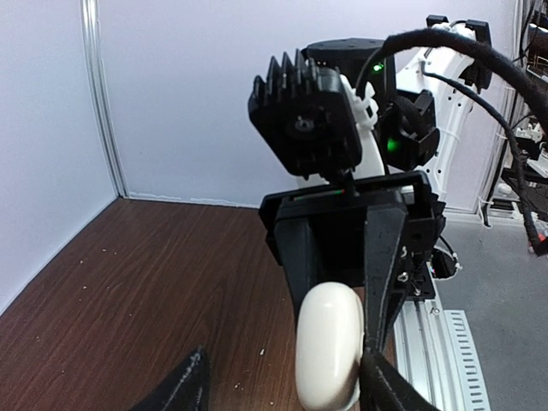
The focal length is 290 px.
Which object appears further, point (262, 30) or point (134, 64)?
point (134, 64)

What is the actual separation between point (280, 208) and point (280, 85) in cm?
8.1

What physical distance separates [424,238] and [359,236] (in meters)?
0.040

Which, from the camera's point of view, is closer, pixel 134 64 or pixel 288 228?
pixel 288 228

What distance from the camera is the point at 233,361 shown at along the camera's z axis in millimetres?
345

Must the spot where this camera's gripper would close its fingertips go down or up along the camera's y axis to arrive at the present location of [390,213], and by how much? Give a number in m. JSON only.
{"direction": "up", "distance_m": 0.053}

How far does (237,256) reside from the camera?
1.745ft

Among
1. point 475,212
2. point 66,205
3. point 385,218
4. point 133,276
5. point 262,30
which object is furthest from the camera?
point 475,212

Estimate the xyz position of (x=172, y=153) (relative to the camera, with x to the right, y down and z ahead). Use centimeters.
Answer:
(-28.7, -16.0, 71.3)

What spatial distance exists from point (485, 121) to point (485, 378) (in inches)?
20.91

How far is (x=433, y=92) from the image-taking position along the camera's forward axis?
0.864ft

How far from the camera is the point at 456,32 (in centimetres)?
27.4

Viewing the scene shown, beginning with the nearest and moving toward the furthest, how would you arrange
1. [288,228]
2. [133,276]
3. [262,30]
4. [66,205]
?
1. [288,228]
2. [133,276]
3. [262,30]
4. [66,205]

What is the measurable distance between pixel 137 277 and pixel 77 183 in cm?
35.7

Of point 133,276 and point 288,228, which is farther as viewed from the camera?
point 133,276

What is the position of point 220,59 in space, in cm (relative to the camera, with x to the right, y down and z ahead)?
(-13.4, -34.3, 56.6)

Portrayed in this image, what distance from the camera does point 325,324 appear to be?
0.307 ft

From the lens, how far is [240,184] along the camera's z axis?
2.368 feet

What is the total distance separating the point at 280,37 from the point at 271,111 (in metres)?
0.541

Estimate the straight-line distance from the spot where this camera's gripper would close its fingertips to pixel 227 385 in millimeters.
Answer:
284

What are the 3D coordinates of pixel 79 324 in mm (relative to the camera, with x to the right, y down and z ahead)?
(-336, 183, 375)

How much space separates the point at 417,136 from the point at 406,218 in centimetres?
14.1

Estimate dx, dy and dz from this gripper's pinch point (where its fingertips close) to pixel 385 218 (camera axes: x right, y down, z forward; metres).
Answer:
(0.048, -0.051, 0.035)

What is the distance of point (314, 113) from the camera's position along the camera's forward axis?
0.095 m

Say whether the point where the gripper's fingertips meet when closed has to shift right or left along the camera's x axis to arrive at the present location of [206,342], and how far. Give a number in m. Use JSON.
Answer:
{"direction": "left", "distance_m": 0.106}

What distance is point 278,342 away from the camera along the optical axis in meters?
0.372

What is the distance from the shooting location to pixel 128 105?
0.660 meters
